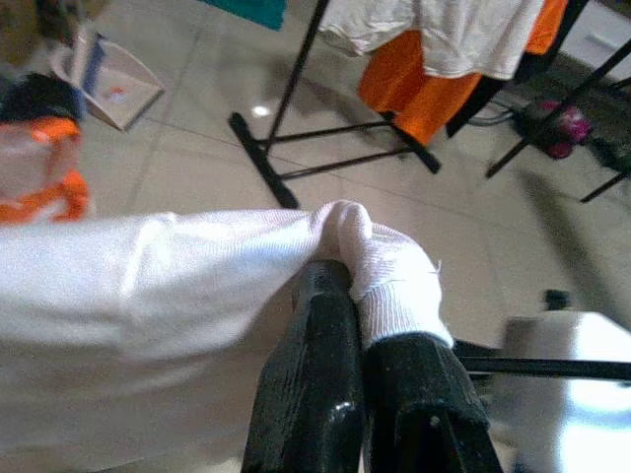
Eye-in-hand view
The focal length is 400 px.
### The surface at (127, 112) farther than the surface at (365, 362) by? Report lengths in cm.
102.9

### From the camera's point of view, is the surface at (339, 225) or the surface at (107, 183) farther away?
surface at (107, 183)

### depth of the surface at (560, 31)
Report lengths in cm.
108.0

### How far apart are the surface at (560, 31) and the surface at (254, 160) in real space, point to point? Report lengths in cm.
90.3

